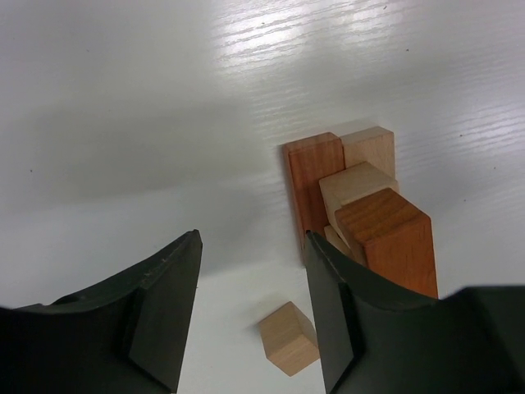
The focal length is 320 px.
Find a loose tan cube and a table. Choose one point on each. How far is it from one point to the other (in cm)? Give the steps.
Loose tan cube: pixel (289, 338), depth ≈ 20.7 cm
Table: pixel (124, 98), depth ≈ 15.0 cm
Gap across the image ≈ 16.0 cm
Depth gap = 20.7 − 15.0 = 5.7 cm
Straight-line distance = √(gap across the image² + depth gap²) = √(16.0² + 5.7²) = 17.0 cm
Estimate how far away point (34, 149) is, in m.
0.152
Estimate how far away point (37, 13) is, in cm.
13.0
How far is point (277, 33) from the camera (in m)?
0.152
